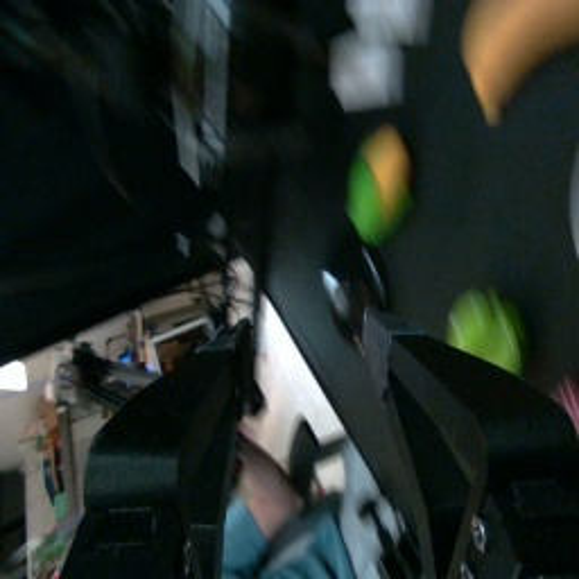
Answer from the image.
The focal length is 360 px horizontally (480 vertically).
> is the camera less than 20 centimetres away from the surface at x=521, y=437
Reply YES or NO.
YES
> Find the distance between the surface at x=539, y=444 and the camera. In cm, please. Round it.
7 centimetres
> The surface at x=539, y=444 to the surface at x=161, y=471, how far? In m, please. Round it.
0.08 metres
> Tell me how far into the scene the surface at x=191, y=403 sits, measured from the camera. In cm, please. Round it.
9 centimetres
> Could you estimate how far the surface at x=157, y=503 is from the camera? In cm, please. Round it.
7 centimetres
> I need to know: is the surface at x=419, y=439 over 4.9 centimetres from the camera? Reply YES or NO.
YES
